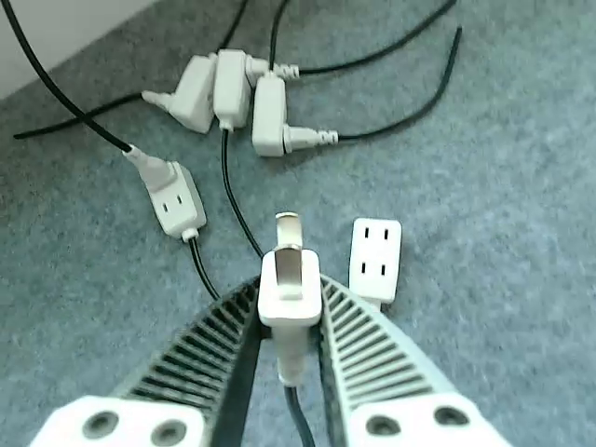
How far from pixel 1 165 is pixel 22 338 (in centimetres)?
14.6

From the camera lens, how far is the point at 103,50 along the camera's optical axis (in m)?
0.357

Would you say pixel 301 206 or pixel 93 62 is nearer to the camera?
pixel 301 206

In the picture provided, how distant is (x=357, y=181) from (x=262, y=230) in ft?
0.246

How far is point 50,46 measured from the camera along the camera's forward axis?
1.208 ft

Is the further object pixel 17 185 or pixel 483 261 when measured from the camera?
pixel 17 185

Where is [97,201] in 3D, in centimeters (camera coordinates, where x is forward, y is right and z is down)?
(32.4, -15.4, -1.8)

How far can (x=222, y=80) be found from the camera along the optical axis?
297 mm

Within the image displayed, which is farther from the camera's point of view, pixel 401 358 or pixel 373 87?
pixel 373 87

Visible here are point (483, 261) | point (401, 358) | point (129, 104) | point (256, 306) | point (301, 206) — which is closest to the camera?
point (401, 358)

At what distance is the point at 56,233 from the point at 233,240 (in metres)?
0.142

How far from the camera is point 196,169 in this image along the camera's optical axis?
316 mm

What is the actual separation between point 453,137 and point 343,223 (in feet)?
0.315

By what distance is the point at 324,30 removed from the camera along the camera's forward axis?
12.78 inches

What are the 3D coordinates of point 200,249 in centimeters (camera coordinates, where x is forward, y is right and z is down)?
(30.0, -6.9, 1.8)

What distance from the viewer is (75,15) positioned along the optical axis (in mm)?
354

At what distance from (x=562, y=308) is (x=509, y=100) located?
0.141 meters

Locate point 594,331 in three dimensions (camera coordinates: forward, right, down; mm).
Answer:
(245, 173, 63)

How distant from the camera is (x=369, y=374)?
86mm

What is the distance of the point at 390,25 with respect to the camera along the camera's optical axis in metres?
0.316

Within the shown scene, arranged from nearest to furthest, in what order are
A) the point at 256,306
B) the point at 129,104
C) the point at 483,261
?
the point at 256,306 → the point at 483,261 → the point at 129,104

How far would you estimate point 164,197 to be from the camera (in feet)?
0.957

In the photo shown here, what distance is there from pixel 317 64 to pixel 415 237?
150 mm
